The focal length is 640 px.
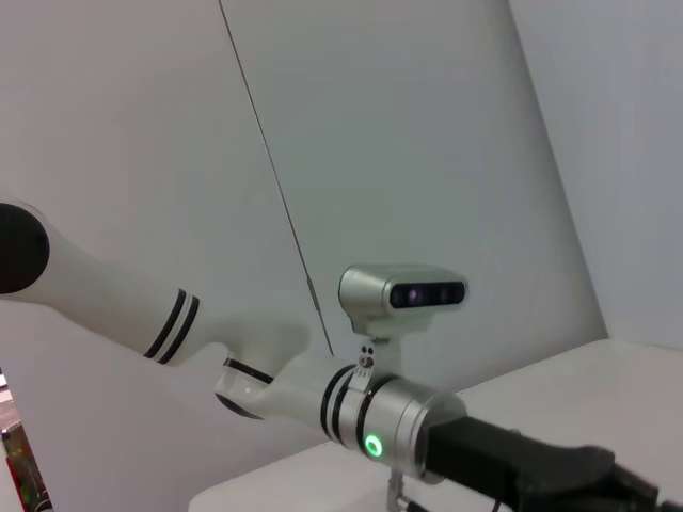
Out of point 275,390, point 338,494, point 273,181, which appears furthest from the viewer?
point 273,181

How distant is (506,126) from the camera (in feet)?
2.813

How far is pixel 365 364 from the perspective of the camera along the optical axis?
475 millimetres

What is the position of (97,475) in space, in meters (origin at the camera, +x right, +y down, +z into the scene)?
(-0.305, 0.264, 0.792)

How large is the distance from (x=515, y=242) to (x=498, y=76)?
0.220 meters

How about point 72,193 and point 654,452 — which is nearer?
point 654,452

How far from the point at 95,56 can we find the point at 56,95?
0.066 meters

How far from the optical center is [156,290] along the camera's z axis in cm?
50.3

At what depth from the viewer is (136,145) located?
2.560 feet

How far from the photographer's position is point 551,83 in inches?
31.86

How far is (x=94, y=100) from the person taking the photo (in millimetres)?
772

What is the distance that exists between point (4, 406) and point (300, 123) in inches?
72.58

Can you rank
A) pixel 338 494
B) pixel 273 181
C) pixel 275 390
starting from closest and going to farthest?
pixel 275 390 → pixel 338 494 → pixel 273 181

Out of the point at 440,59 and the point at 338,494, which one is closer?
the point at 338,494

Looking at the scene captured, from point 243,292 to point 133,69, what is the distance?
298 mm

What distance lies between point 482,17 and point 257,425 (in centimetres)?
59.9

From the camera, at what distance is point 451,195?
85.0 cm

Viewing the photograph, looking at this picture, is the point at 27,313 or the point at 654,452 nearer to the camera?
the point at 654,452

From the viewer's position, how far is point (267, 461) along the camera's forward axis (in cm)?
82.5

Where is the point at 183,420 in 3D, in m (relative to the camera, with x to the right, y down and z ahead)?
(-0.205, 0.202, 0.806)

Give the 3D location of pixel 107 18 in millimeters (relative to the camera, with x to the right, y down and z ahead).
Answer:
(-285, -283, 772)

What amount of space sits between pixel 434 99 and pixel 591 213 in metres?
0.245

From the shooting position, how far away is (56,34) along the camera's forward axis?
76.4cm
